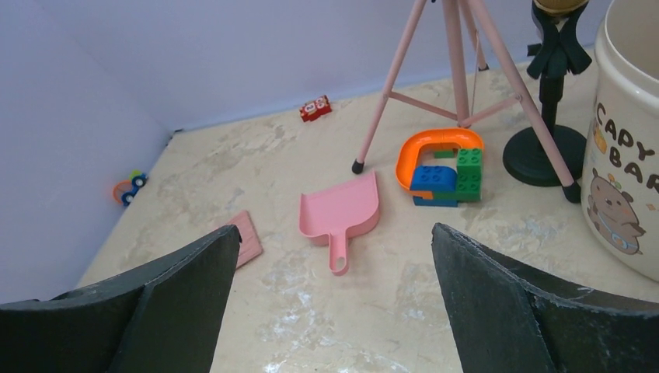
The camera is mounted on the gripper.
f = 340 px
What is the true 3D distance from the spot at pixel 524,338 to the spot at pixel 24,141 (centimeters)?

The real-world distance between the spot at pixel 524,338 and the spot at pixel 24,141 is approximately 97.5cm.

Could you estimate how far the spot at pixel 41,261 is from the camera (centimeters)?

Looking through the camera, the spot at pixel 41,261 is about 72.9cm away.

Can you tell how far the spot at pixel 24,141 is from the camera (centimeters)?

Relative to the camera, the spot at pixel 24,141 sits at a depth of 72.2cm.

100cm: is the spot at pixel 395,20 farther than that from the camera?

nope

